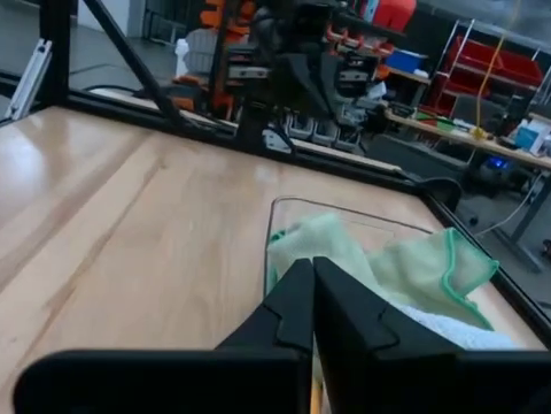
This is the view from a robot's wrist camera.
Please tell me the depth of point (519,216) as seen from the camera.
3.2 metres.
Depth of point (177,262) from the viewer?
0.4 metres.
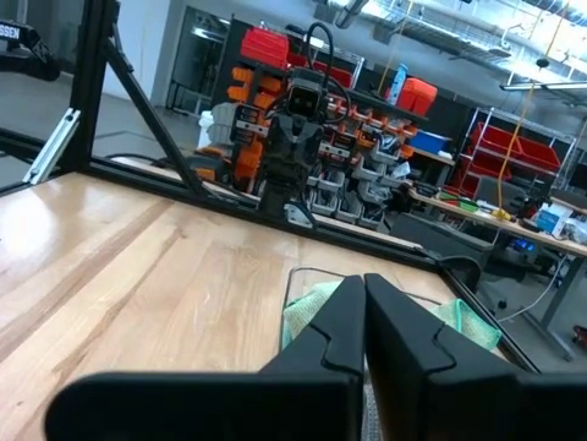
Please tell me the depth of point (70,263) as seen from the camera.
0.4 metres.
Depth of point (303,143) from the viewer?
0.6 metres.
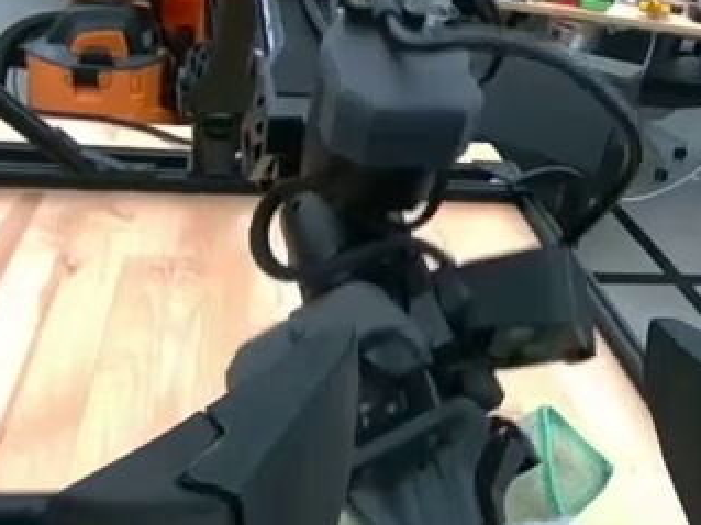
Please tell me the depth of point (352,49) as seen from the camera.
0.3 metres.
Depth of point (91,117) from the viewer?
0.9 metres.
